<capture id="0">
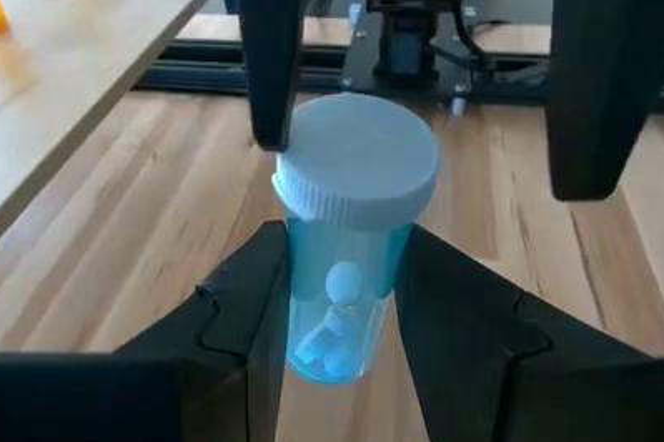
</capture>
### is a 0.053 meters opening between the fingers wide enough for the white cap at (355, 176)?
Yes

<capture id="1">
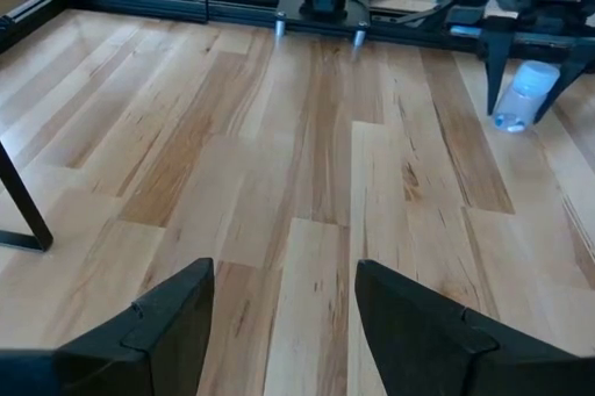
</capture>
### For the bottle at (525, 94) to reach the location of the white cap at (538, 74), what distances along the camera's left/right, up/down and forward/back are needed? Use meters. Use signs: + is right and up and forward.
(0.005, 0.015, -0.010)

